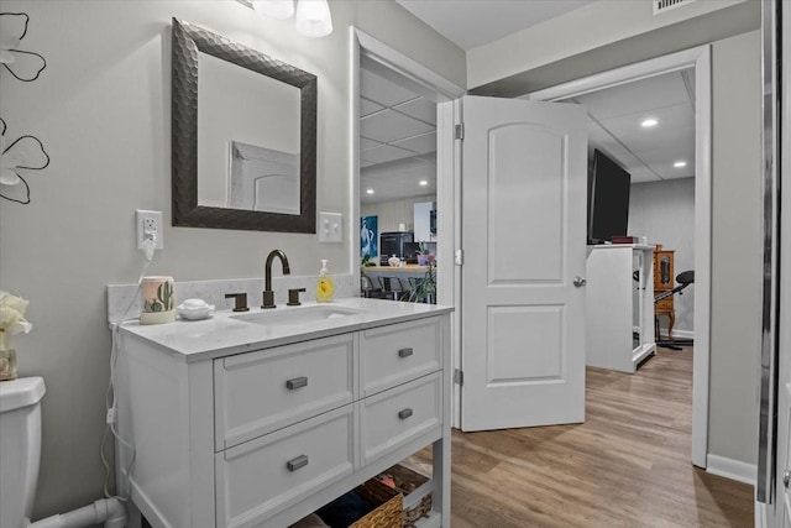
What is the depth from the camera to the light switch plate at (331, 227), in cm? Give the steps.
Opposite edges: (329, 212), (329, 242)
Real size across the line of sight ~ 13.3 cm
Size in the image = 242 - 212 = 30 px
Focal length ~ 420 px
Distance from the camera = focal length * real size / size in the image = 420 * 13.3 / 30 = 186.2 cm
